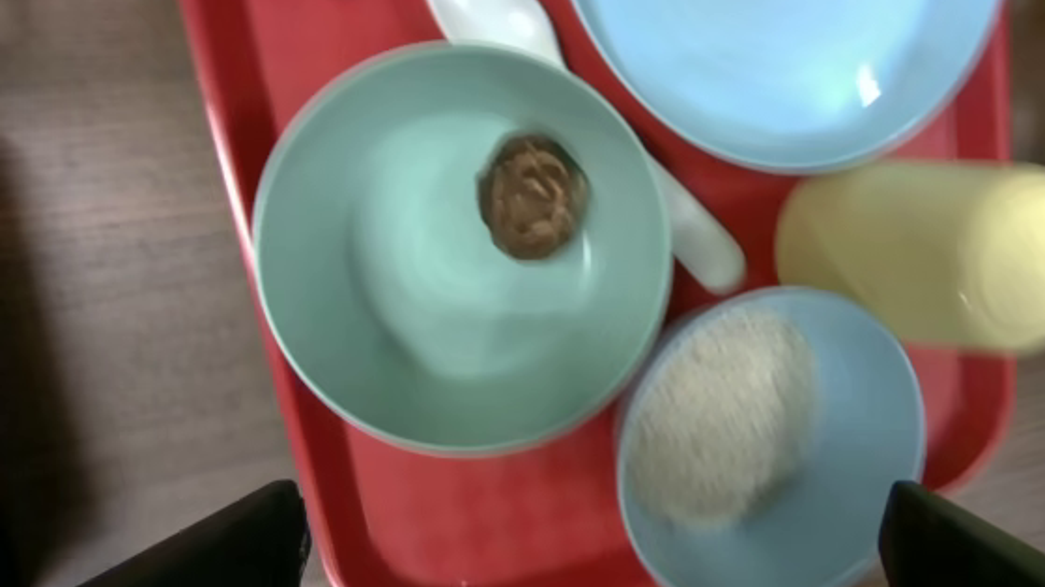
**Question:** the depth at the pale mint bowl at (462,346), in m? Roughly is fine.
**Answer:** 0.22 metres

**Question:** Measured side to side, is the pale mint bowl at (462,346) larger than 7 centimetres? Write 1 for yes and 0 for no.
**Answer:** 1

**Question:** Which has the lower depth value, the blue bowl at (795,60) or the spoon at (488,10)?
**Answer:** The spoon

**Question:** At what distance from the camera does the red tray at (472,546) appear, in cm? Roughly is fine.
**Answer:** 24 centimetres

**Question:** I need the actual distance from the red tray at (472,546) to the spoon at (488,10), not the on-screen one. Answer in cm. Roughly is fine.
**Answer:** 20 centimetres

